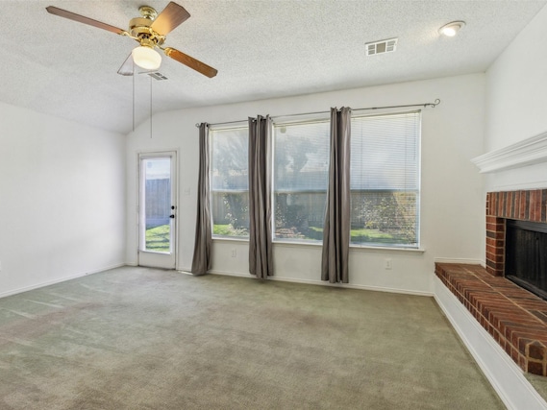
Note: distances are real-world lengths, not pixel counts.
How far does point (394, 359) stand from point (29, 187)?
190 inches

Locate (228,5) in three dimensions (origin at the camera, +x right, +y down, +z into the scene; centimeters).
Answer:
(-36, -158, 222)

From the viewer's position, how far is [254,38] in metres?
2.70

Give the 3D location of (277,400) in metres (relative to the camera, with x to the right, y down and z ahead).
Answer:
(0.02, 1.21, 1.74)

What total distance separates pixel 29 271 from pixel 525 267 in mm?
5762

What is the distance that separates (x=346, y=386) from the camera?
6.16ft

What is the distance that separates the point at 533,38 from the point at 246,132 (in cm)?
339

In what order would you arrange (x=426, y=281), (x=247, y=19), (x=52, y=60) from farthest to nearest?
(x=426, y=281)
(x=52, y=60)
(x=247, y=19)

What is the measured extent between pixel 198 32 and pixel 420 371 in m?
3.34

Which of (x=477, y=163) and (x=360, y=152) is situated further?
(x=360, y=152)

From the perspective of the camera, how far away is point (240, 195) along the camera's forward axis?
4.56 meters

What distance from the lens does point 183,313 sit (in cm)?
304

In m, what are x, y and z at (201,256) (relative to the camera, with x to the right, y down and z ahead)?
(-1.17, 0.84, 4.55)

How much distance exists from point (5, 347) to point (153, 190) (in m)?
3.16

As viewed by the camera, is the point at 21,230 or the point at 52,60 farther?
the point at 21,230

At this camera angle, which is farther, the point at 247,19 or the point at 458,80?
the point at 458,80

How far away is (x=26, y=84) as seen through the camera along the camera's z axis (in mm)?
3366

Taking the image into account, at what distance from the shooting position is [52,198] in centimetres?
413

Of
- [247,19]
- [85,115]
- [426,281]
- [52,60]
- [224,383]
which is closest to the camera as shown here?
[224,383]

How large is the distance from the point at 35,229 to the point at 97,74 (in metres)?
2.33

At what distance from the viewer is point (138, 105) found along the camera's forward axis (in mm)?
4493

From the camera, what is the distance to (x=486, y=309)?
2.06 m

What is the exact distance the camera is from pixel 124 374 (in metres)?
1.98
